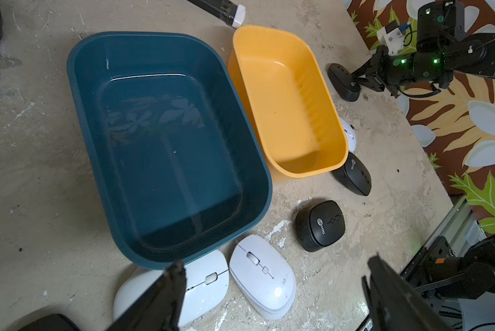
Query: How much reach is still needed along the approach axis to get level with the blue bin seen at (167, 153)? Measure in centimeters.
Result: 19.6
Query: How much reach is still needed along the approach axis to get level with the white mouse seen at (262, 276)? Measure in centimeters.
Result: 11.6
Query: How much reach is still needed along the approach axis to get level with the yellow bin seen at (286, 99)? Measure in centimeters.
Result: 36.2
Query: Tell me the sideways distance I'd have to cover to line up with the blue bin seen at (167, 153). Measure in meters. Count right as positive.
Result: -0.146
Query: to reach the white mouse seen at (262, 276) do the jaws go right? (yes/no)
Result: no
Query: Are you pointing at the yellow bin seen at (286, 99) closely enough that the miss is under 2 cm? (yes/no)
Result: no
